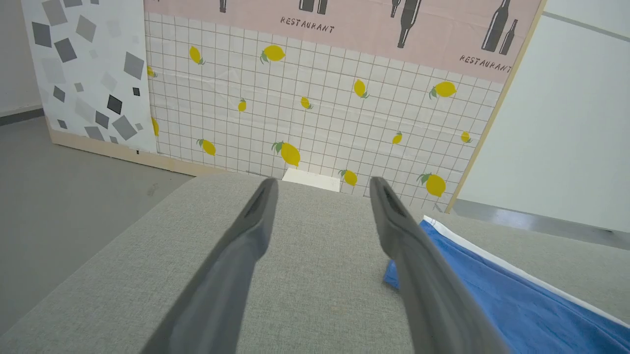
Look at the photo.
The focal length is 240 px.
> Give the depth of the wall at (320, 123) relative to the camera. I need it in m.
0.890
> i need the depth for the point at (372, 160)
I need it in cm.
92.3
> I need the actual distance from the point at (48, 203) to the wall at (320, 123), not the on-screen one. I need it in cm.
97.8
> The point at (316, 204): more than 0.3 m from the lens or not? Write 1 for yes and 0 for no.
1
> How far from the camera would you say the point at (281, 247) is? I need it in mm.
299
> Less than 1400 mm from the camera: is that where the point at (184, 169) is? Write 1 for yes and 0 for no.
1
